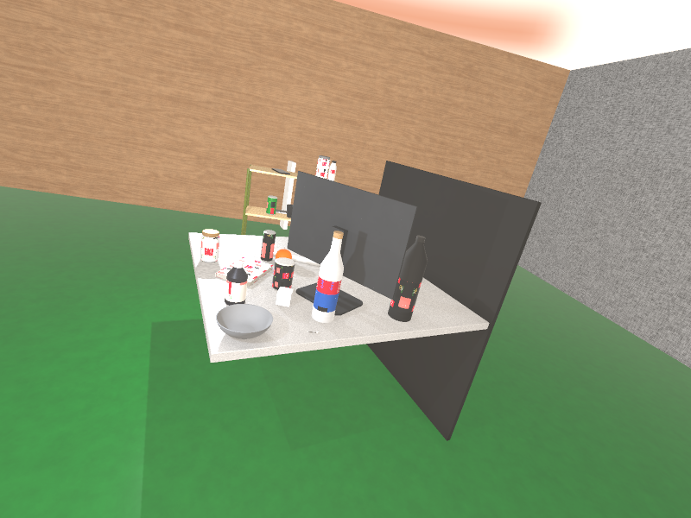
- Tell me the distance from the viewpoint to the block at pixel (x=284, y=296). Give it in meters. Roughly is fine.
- 1.2 m
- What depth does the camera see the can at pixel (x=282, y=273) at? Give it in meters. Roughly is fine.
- 1.2 m
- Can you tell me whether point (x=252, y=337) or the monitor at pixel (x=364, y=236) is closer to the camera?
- Point (x=252, y=337)
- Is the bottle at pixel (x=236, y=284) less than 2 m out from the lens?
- Yes
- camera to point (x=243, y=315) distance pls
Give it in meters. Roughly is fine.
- 1.0 m
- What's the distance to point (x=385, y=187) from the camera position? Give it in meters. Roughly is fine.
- 2.0 m
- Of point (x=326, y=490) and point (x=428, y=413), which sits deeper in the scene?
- Point (x=428, y=413)
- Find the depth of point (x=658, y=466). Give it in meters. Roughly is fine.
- 1.7 m
